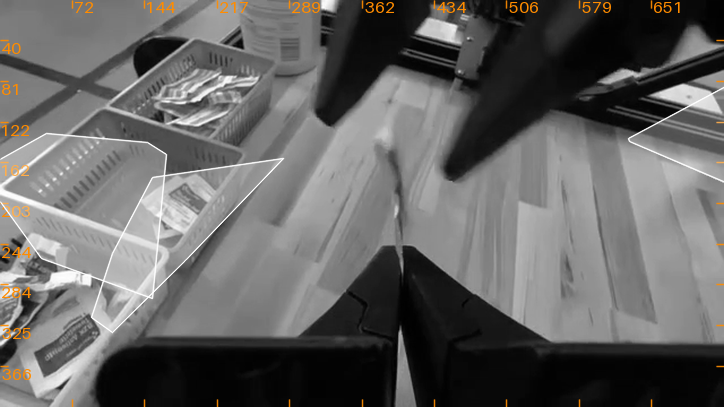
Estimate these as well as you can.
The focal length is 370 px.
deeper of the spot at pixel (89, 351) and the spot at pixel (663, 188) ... The spot at pixel (663, 188).
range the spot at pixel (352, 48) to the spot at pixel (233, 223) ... 26.6 cm.
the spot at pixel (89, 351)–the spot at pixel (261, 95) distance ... 29.2 cm.
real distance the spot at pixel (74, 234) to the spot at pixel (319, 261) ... 18.9 cm.
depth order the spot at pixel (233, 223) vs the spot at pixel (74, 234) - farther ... The spot at pixel (233, 223).
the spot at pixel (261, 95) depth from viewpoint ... 41.1 cm.
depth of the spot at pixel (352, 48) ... 11.6 cm.
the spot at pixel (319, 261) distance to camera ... 33.1 cm.
